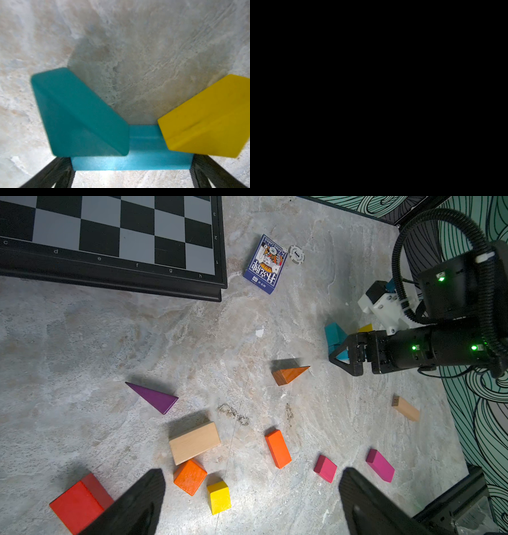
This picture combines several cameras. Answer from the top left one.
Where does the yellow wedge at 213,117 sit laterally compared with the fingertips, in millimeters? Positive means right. 46
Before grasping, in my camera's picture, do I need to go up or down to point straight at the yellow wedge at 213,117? up
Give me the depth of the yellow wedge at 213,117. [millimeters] 63
